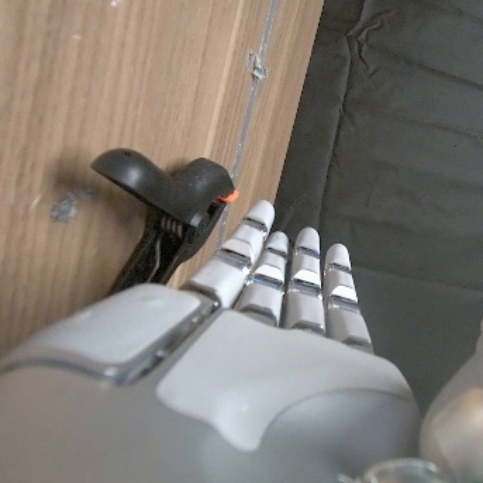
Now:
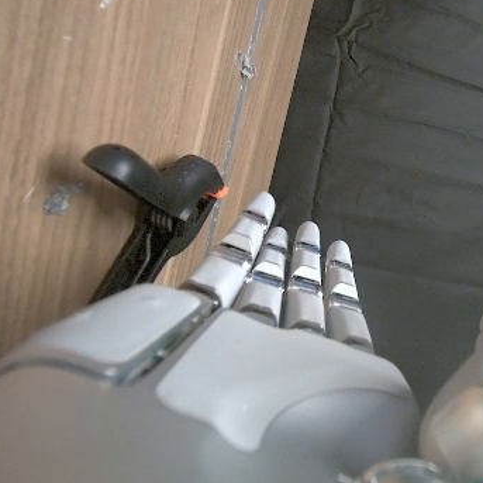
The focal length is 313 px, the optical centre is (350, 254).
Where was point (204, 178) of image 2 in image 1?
[215, 182]
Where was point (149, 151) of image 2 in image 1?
[160, 155]
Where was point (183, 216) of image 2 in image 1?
[194, 221]
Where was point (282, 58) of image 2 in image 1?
[292, 59]
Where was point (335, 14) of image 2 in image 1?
[346, 15]
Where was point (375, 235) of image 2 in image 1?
[384, 239]
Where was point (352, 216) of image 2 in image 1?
[361, 218]
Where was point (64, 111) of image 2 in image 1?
[72, 115]
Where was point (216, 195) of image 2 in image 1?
[226, 199]
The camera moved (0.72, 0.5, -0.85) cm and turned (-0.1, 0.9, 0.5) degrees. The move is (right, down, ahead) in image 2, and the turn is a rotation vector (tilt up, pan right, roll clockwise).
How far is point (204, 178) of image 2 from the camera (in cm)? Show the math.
Match in image 1: (215, 182)
Lens distortion: small, but non-square pixels can throw off triangulation
Depth by eye ≈ 23.8 cm
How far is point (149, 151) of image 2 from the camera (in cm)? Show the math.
Match in image 1: (160, 155)
Lens distortion: small, but non-square pixels can throw off triangulation
Depth by eye ≈ 21.5 cm
